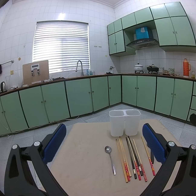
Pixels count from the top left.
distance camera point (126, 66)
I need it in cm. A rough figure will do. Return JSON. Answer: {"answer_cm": 269}
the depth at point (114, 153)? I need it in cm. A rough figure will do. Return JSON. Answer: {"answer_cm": 33}
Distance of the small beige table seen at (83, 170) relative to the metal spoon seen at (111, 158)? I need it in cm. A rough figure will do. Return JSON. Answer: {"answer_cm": 12}
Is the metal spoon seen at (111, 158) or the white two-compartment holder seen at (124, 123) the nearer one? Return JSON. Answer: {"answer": "metal spoon"}
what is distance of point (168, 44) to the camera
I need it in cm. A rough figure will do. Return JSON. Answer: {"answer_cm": 110}
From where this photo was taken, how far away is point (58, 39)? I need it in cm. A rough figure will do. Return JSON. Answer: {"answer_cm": 175}
